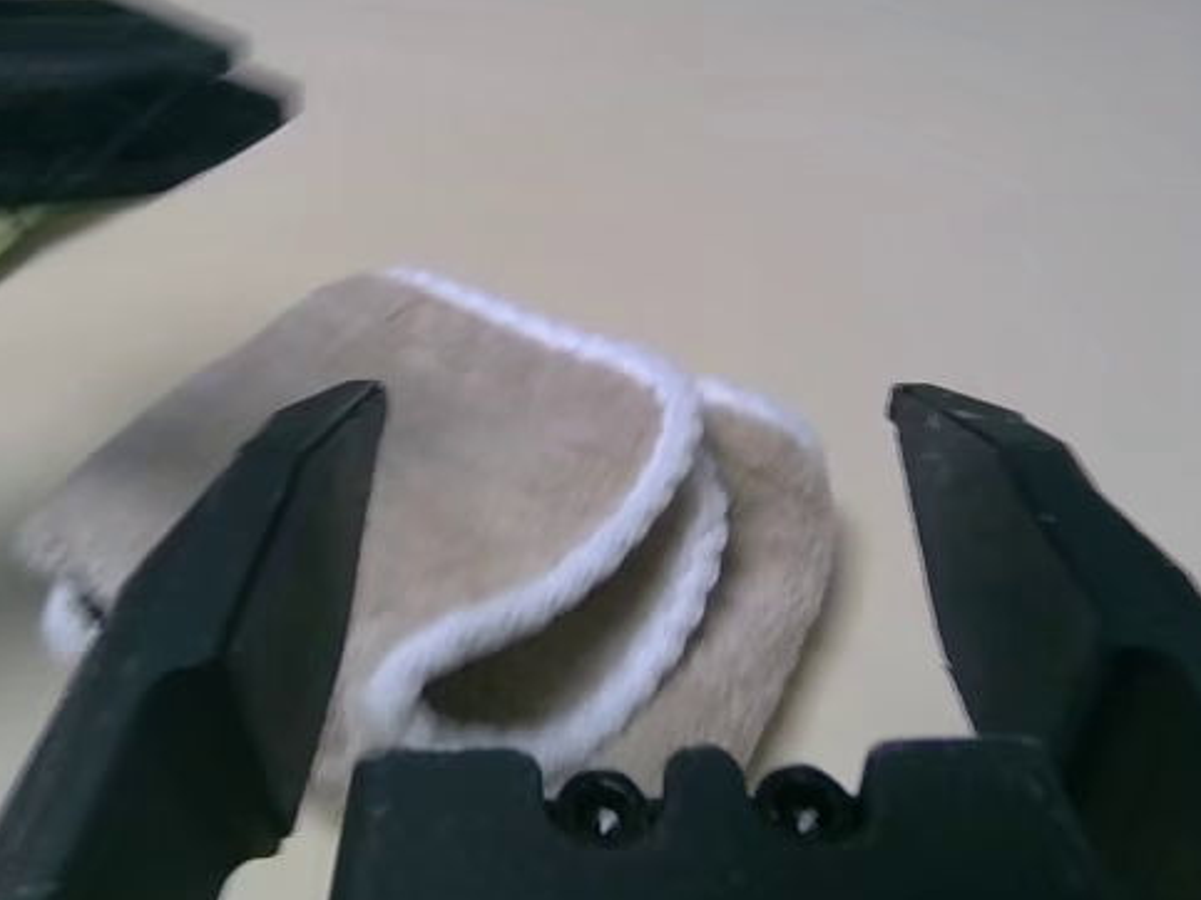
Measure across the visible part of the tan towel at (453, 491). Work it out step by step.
True size: about 11.6 cm
Opposite edges: (325, 787), (530, 315)
Size in the image = sqrt((530 - 325)^2 + (787 - 315)^2) = 515 px
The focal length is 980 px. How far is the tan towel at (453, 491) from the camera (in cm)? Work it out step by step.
Depth = focal length * true size / size in the image = 980 * 11.6 / 515 = 22.1 cm
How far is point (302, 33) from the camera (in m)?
0.517
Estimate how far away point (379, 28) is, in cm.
51.7
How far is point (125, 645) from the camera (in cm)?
7.7
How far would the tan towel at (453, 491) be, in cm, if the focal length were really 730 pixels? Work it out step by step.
Depth = focal length * true size / size in the image = 730 * 11.6 / 515 = 16.4 cm
